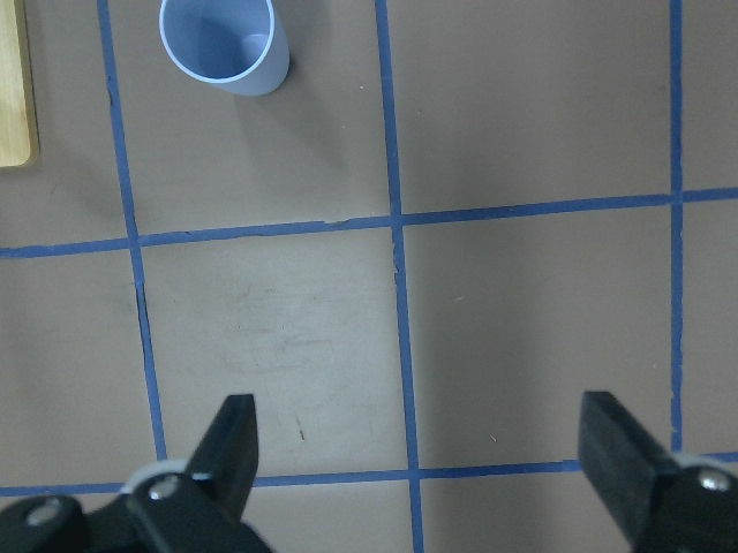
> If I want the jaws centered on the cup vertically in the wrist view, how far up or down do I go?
6.6 inches up
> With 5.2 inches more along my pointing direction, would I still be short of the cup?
yes
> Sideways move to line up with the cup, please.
5.7 inches to the left
